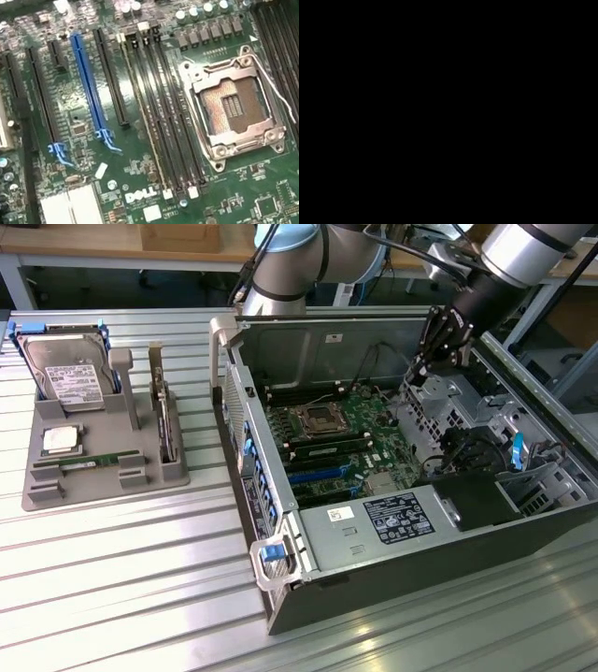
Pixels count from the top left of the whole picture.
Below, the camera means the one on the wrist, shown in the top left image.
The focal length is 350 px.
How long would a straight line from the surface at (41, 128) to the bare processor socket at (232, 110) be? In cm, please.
approximately 16.8 centimetres
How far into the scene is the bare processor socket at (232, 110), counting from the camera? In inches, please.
approximately 12.2 inches
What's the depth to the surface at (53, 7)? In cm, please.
approximately 34.2 centimetres
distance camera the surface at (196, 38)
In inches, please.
approximately 12.6 inches
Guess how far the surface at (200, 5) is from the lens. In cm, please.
approximately 33.4 centimetres
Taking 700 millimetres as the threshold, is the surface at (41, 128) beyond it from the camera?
no
